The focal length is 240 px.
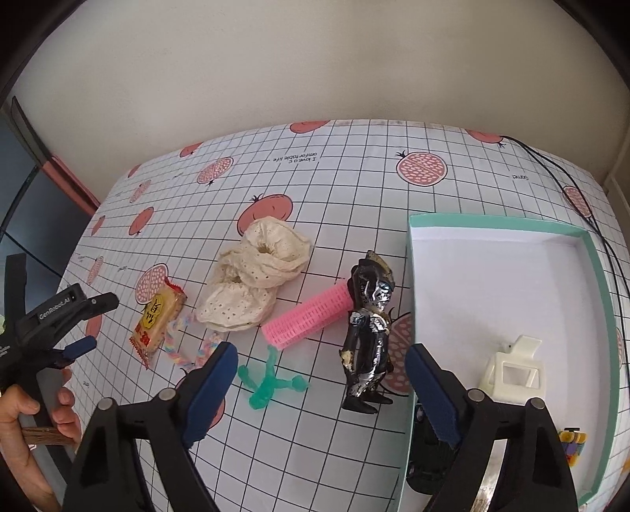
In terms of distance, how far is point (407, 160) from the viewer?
0.27 metres

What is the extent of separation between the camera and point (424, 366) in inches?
3.42

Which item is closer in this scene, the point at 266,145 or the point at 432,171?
the point at 432,171

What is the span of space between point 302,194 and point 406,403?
0.24 m

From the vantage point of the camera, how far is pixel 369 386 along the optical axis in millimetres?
145

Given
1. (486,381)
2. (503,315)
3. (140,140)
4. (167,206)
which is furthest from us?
(140,140)

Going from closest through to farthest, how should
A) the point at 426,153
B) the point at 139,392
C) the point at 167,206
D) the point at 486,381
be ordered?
1. the point at 486,381
2. the point at 139,392
3. the point at 426,153
4. the point at 167,206

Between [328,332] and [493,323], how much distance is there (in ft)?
0.47

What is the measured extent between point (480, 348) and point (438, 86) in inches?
15.85

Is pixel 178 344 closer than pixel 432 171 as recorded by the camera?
Yes

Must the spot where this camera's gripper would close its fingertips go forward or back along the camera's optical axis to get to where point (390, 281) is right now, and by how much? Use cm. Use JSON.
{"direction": "forward", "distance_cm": 2.4}

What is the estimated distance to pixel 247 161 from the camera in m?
0.35

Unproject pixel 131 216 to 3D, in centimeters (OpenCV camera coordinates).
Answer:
(-40.0, -13.2, 39.0)

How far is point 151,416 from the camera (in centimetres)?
5.4

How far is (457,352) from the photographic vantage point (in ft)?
0.53

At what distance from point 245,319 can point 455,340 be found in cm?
17.0

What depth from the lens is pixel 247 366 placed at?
19.9 centimetres

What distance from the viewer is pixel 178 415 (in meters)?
0.06

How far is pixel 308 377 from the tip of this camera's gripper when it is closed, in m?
0.07

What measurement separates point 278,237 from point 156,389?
8.59 inches

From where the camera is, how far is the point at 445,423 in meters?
0.06

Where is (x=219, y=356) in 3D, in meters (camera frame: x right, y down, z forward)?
(-0.041, 0.032, 0.091)

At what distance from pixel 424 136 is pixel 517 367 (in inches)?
12.47

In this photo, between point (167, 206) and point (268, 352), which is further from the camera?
point (167, 206)

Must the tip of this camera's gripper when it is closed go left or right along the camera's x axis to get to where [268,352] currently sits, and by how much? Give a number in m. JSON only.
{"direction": "left", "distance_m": 0.045}

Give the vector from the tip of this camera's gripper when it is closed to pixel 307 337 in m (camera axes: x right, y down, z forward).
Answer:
(-0.011, 0.013, 0.070)

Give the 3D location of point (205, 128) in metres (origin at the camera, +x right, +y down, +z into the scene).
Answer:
(-0.285, -0.375, 0.473)
